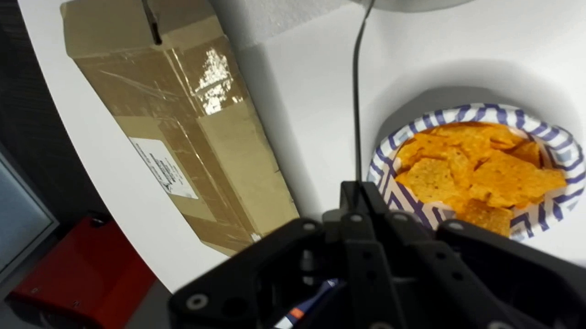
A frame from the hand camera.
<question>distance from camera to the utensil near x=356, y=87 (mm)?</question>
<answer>268 millimeters</answer>
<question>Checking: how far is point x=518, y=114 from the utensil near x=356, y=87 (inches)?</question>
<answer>4.4 inches</answer>
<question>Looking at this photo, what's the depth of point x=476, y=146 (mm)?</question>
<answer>256 millimeters</answer>
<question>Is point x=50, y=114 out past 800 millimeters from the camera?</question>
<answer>yep</answer>
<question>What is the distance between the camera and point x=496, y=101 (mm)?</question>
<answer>246 millimeters</answer>
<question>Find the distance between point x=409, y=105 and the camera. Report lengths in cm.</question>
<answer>26.8 centimeters</answer>
